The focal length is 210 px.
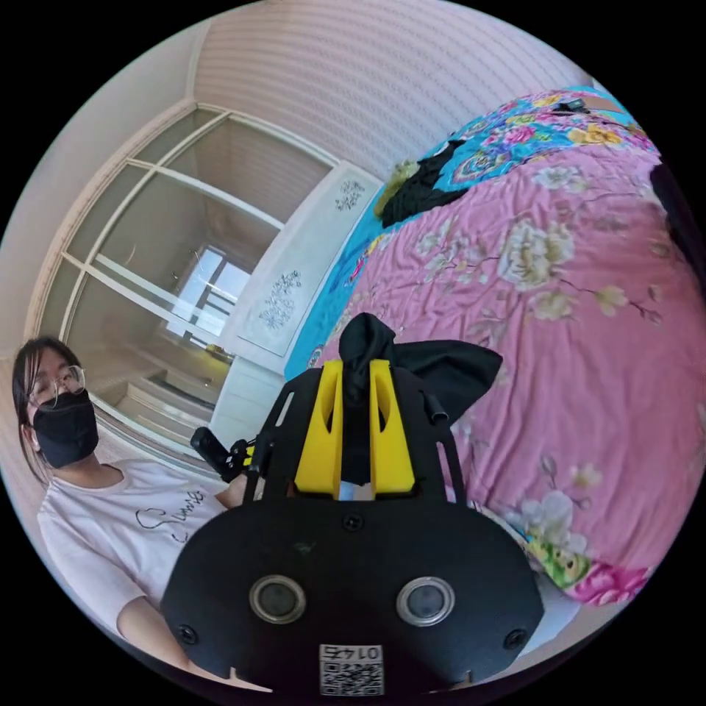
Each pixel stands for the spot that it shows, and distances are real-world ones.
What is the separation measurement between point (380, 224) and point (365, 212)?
1.726 feet

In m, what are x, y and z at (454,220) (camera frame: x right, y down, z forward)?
(0.277, -0.373, 0.447)

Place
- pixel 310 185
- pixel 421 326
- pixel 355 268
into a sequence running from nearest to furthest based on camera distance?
pixel 421 326 → pixel 355 268 → pixel 310 185

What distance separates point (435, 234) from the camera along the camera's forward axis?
0.501m

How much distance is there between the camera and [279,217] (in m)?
1.316

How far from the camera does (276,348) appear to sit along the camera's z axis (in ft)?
3.940

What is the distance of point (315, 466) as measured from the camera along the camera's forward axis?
2.50 inches

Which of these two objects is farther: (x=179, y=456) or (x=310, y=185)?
(x=310, y=185)

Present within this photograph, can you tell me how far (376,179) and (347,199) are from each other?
416 mm

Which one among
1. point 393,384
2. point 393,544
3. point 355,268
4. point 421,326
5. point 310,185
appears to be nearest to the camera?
point 393,544

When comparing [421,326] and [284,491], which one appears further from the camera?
[421,326]

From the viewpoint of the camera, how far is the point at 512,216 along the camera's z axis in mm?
290

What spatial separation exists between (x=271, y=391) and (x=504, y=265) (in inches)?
54.48

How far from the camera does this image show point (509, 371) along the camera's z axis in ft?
0.746

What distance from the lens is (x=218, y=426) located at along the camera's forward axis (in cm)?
118.1

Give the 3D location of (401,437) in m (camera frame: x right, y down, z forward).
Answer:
(0.018, 0.029, 0.073)

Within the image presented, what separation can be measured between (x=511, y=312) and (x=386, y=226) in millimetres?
869

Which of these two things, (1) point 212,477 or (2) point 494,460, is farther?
(1) point 212,477

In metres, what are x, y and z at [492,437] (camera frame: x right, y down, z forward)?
(0.175, 0.097, 0.213)

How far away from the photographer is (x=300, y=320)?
48.98 inches

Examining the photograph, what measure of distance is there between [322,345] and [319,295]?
50.1cm

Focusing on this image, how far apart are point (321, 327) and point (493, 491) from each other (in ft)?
3.153

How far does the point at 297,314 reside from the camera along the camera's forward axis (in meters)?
1.238
